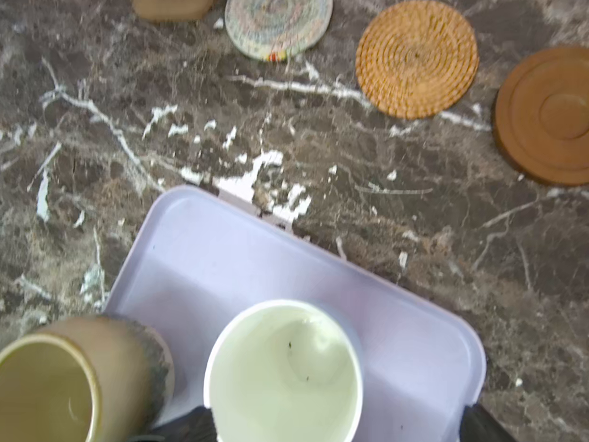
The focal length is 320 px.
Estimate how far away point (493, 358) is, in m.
0.247
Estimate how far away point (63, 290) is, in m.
0.307
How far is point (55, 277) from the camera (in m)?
0.309
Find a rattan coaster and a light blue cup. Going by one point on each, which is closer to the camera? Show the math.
Rattan coaster: pixel (418, 57), depth ~ 28.4 cm
Light blue cup: pixel (282, 439), depth ~ 17.9 cm
Compare the depths: 17.9 < 28.4
Answer: light blue cup
